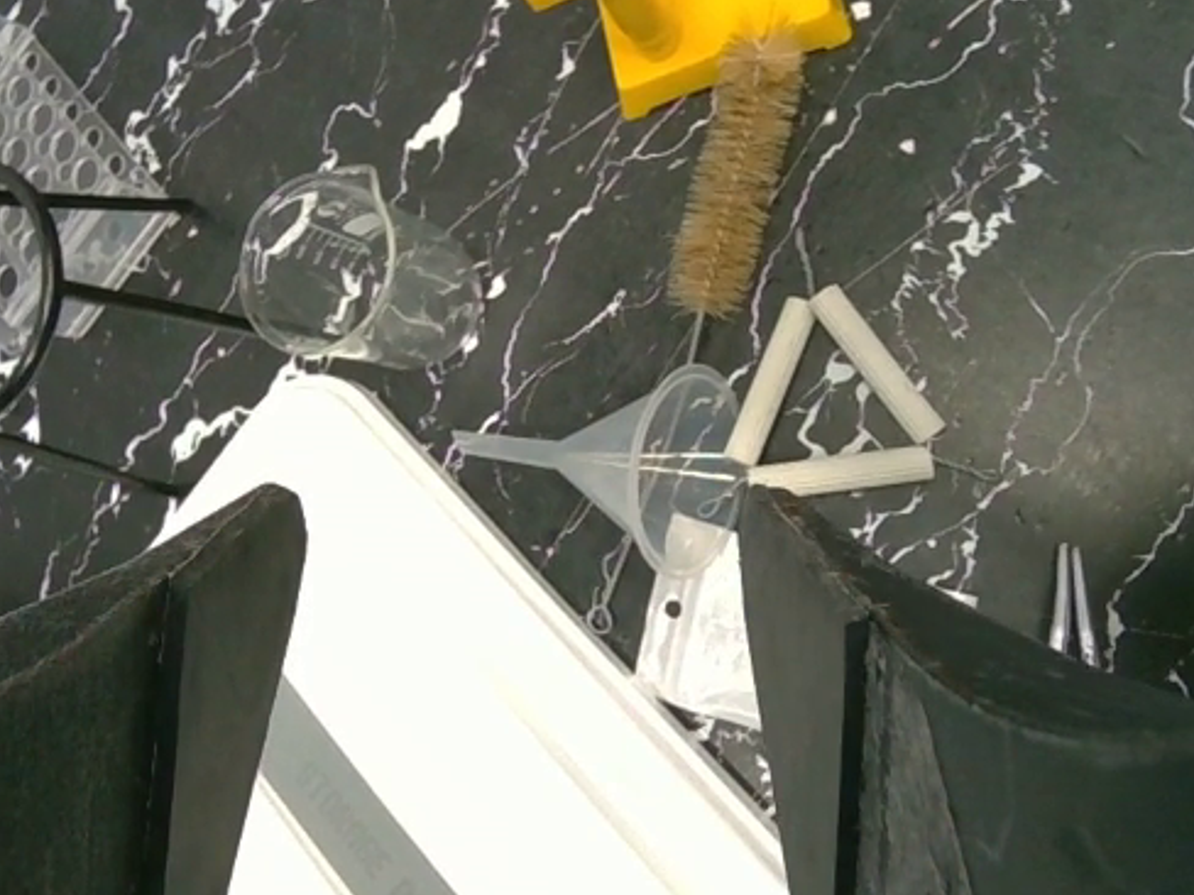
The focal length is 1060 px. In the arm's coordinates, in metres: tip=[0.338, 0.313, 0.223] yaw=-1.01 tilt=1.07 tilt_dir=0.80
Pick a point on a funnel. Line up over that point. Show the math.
Funnel: at (656, 482)
Going straight down, the gripper lands at: (795, 526)
Offset right in the image ~ -0.044 m
Offset up in the image ~ 0.015 m
Image right, in the arm's axes = (cos(yaw), sin(yaw)) = (cos(-1.01), sin(-1.01)) = (0.532, -0.847)
Image up, in the arm's axes = (-sin(yaw), cos(yaw)) = (0.847, 0.532)
Move = offset right * image right + offset up * image up = -0.044 * (0.532, -0.847) + 0.015 * (0.847, 0.532) = (-0.011, 0.045) m
Target = tip + move = (0.338, 0.313) + (-0.011, 0.045) = (0.327, 0.358) m
Length of the move = sqrt((-0.011)**2 + 0.045**2) = 0.046 m
Lined up before moving (within 0.02 m)? 0.046 >= 0.02, so no
